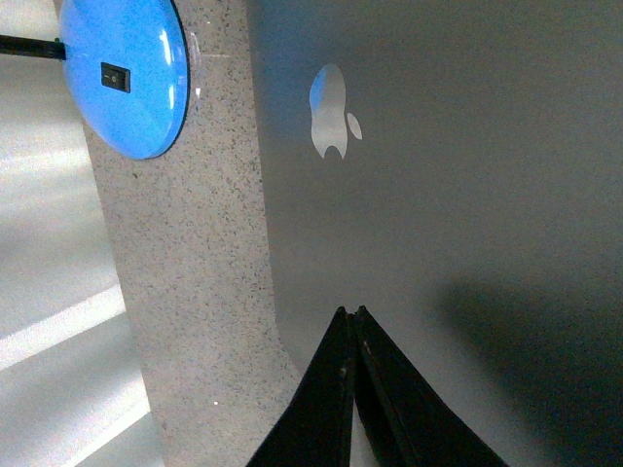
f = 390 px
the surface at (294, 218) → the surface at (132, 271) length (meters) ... 0.25
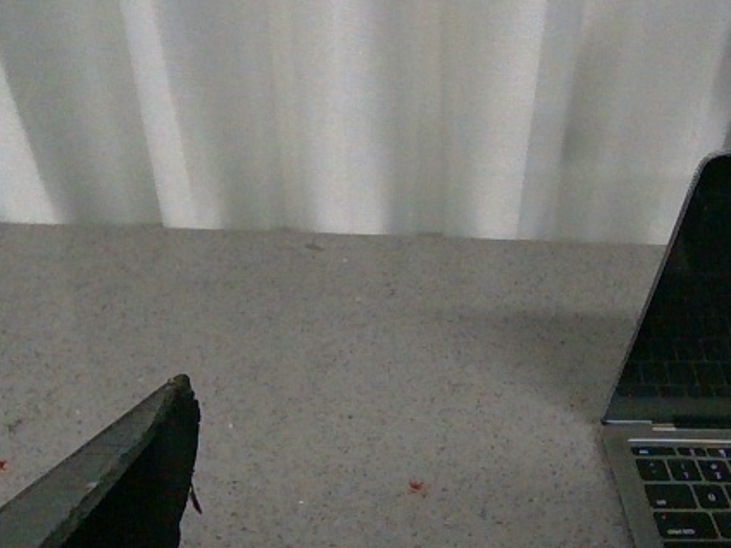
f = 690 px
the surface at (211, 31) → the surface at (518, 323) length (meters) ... 0.33
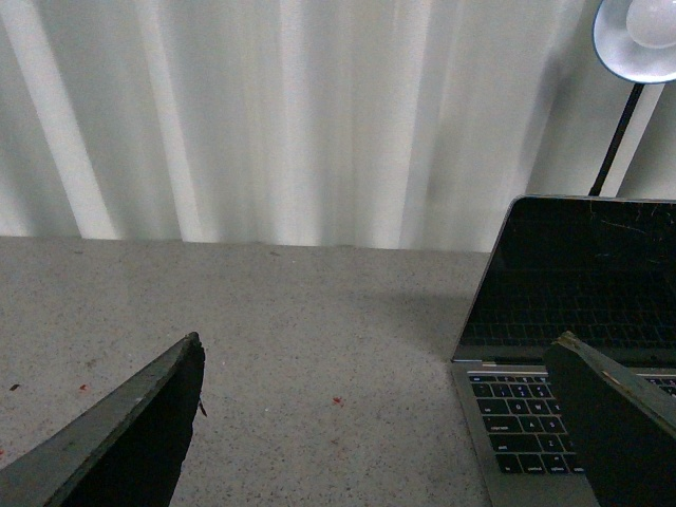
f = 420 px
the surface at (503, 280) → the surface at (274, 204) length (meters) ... 0.36
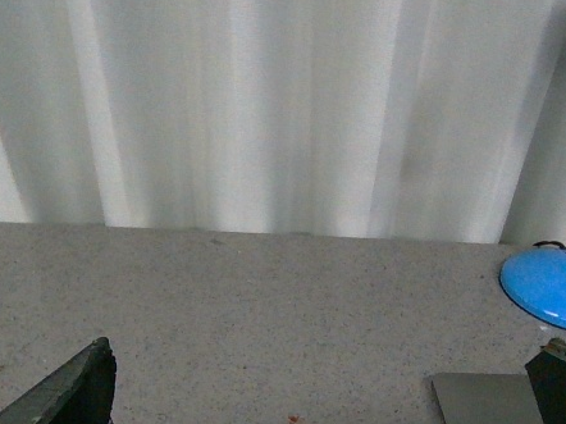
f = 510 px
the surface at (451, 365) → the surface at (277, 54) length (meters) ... 0.35
